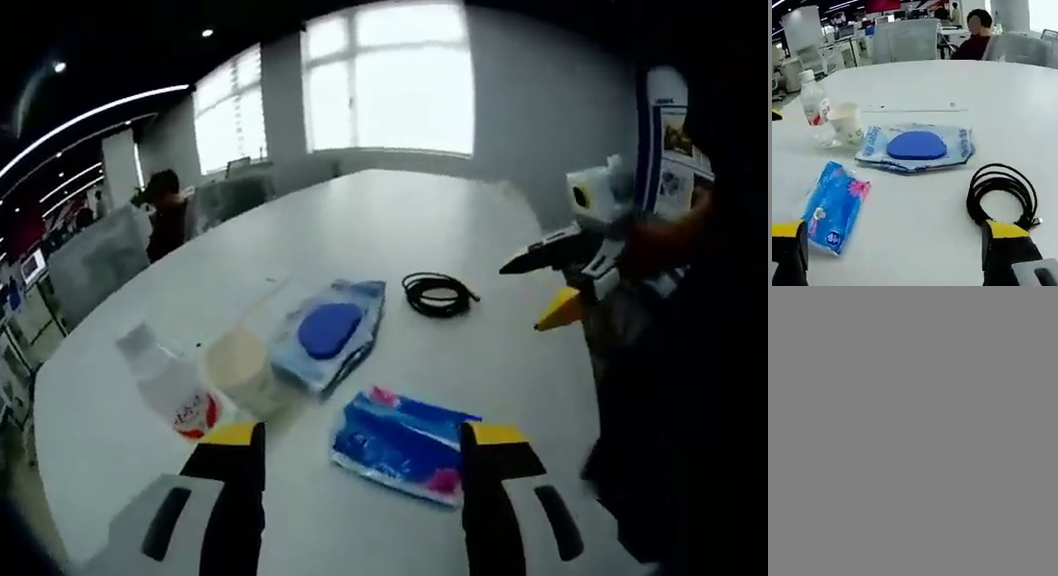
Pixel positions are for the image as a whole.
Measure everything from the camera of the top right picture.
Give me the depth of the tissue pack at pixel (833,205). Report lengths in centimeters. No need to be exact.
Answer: The tissue pack at pixel (833,205) sits about 26 cm away.
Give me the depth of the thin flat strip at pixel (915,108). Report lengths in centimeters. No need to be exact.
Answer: The thin flat strip at pixel (915,108) sits about 52 cm away.
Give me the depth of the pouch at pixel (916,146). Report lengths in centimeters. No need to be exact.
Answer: The pouch at pixel (916,146) sits about 36 cm away.
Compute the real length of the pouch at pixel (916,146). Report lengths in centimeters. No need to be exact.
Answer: I make the pouch at pixel (916,146) about 21 cm.
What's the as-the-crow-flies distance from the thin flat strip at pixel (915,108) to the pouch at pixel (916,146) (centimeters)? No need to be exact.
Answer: ~19 cm
